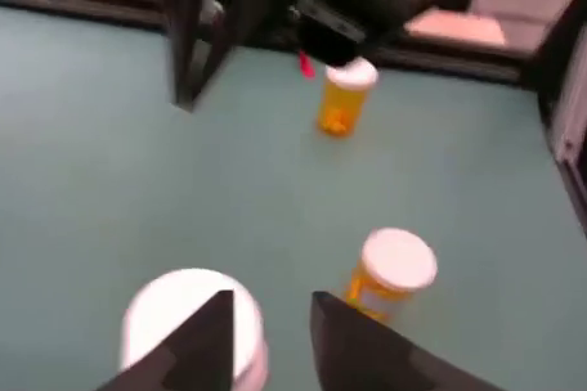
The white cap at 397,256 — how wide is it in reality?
4.6 centimeters

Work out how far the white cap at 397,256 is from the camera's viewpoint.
26.1 centimeters

